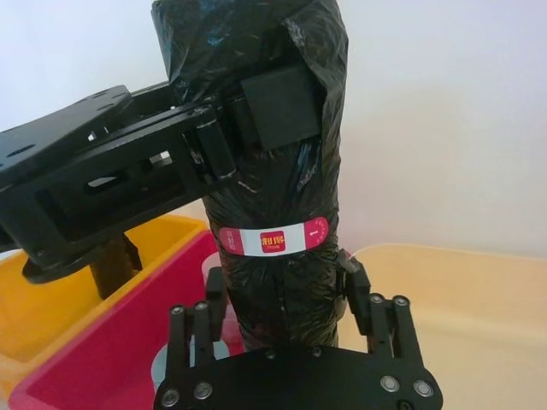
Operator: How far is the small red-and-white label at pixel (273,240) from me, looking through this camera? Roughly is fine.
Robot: I'd estimate 12cm.
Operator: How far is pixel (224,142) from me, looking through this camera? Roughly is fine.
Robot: I'd estimate 9cm.
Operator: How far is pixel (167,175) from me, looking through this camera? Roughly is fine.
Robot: I'd estimate 8cm.
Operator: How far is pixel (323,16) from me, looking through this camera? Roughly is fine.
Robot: I'd estimate 9cm.
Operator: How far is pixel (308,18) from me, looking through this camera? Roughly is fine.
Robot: I'd estimate 9cm.
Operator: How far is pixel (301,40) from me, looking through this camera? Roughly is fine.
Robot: I'd estimate 9cm.
